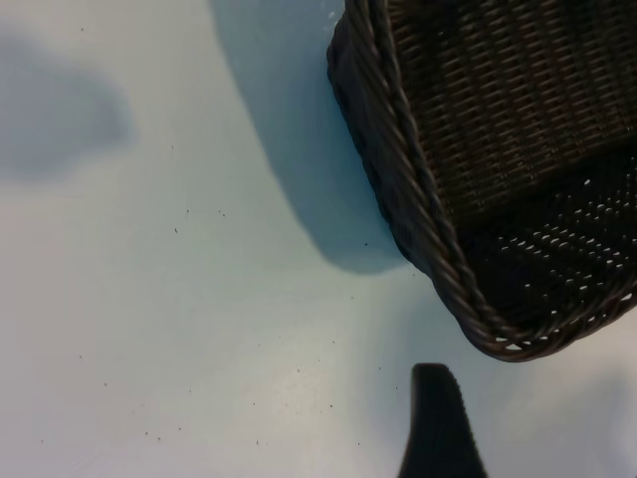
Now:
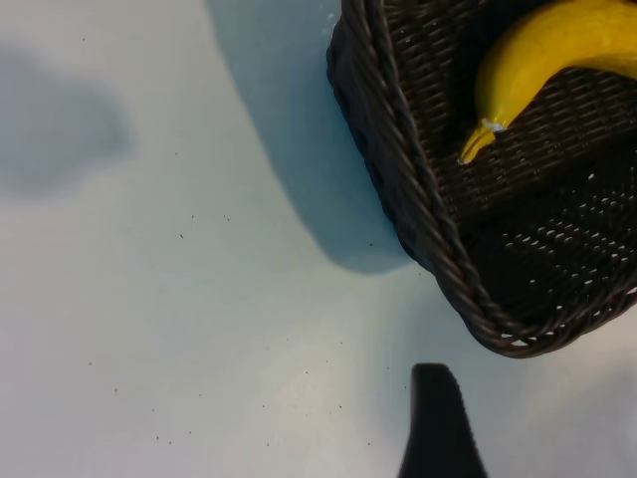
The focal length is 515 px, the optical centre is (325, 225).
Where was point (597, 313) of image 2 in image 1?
[592, 318]
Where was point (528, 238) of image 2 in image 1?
[523, 242]
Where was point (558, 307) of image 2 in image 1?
[553, 312]
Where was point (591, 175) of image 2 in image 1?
[587, 181]
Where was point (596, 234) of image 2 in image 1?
[591, 240]
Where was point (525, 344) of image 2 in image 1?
[519, 348]
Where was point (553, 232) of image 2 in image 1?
[549, 237]
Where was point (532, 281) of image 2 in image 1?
[527, 285]
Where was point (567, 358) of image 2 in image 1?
[559, 363]
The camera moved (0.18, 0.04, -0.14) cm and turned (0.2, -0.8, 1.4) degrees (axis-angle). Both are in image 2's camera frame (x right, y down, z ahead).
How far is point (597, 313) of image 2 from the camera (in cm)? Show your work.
Same point in image 1: (592, 318)
Lens distortion: small
With the camera's turn undone = (592, 318) rotated by (-0.2, 0.8, -1.4) degrees = (604, 314)
Shift in x = 604 - 597 = 7 px, too small to triangulate
Estimated depth ≈ 22.6 cm
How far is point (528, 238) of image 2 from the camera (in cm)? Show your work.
Same point in image 1: (523, 242)
Lens distortion: small
With the camera's turn undone = (523, 242) rotated by (-0.2, 0.8, -1.4) degrees = (532, 239)
Shift in x = 532 - 528 = 4 px, too small to triangulate
Estimated depth ≈ 27.7 cm
